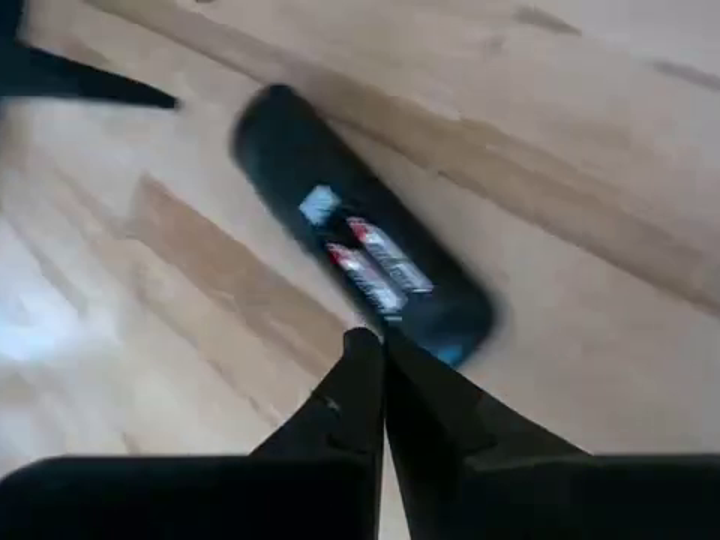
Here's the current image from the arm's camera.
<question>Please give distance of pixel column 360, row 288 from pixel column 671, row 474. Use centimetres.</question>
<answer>Just about 14.3 cm.</answer>
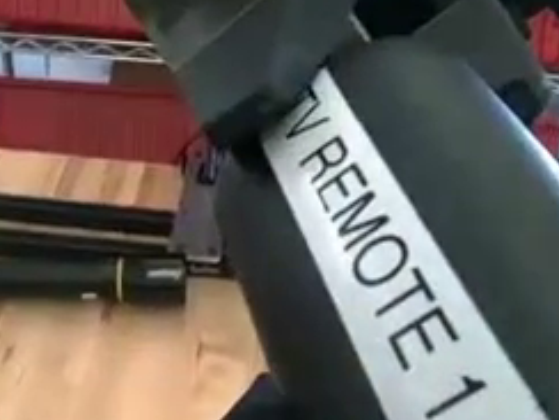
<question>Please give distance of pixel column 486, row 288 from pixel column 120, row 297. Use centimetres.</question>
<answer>Just about 61.7 cm.</answer>
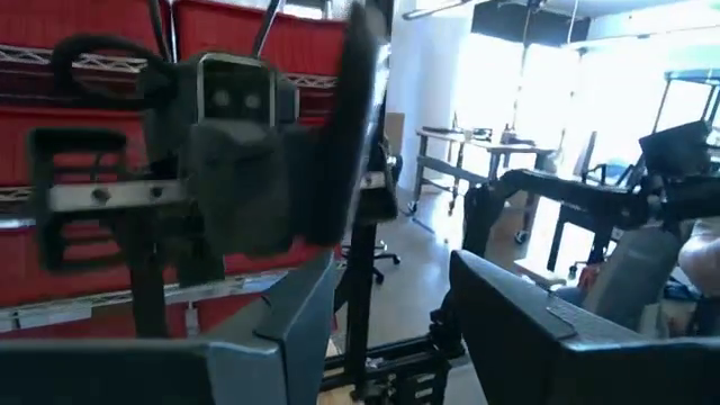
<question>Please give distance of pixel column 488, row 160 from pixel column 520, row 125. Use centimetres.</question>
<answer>Just about 131.8 cm.</answer>
